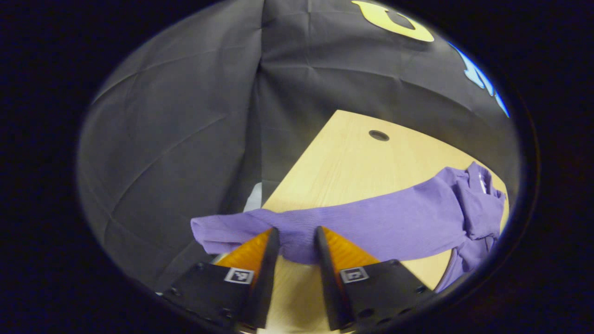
What depth does the camera see the point at (191, 84) at? (in inches)
Answer:
16.1
What depth does the camera see the sleeve near (331, 218) at? (in inches)
Answer:
6.6
What depth does the camera see the point at (300, 281) at? (in inches)
Answer:
4.2
What depth does the camera see the point at (304, 271) at? (in inches)
Answer:
4.6
What depth does the camera see the point at (269, 234) at? (in inches)
Answer:
4.9
What depth does the camera see the point at (296, 219) at? (in inches)
Answer:
6.3
